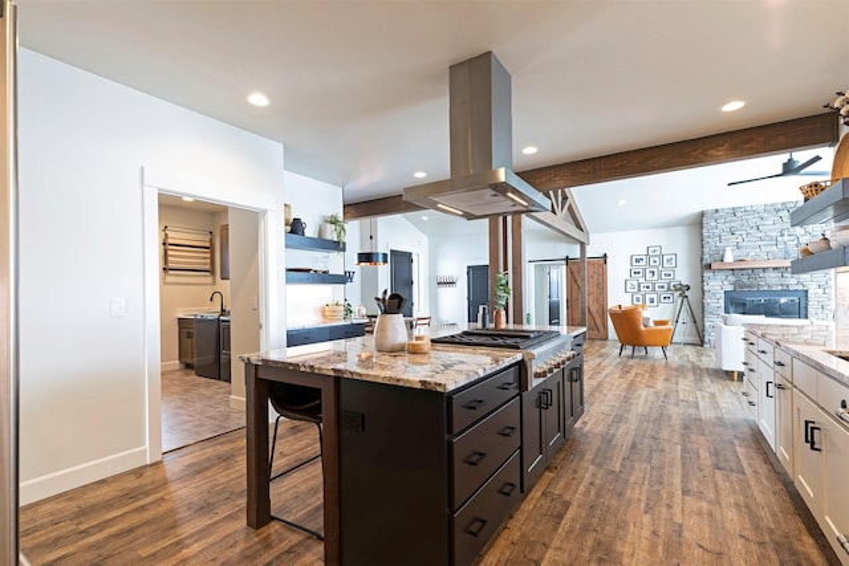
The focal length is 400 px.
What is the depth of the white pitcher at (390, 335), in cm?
207.0
